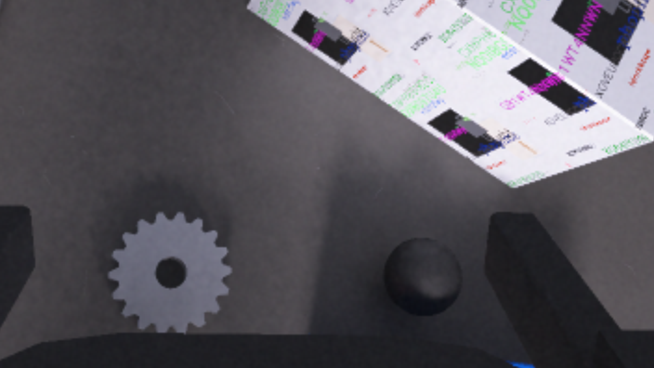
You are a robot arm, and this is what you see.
The gripper should point straight at the gear at x=196, y=274. How far must it move in each in-plane direction (centimetres)? Say it as you would aloud.
Left two centimetres / down eight centimetres
What advance is still needed to bring the fingertips level with the ball at x=422, y=277 (centimetres)? Say it as you would aloud.
Twelve centimetres
Give me the side offset to the ball at x=422, y=277, measured from the fingertips. Use centimetres. Say it as you would aloud.
Right six centimetres
